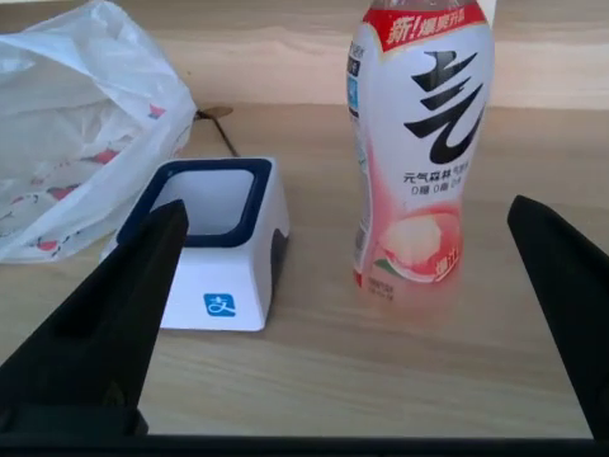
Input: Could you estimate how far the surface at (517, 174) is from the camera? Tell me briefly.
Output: 37.6 centimetres.
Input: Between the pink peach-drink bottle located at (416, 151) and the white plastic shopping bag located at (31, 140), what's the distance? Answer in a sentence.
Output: I get 51.2 centimetres.
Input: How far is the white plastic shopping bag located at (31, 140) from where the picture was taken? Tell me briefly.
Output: 51.5 centimetres or so.
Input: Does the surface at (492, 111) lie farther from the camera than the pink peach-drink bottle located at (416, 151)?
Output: yes
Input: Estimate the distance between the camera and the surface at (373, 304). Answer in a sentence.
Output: The depth is 27.1 centimetres.
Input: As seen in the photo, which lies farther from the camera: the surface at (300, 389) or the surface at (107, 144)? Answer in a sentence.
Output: That's the surface at (107, 144).
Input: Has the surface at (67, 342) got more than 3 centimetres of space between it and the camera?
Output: yes
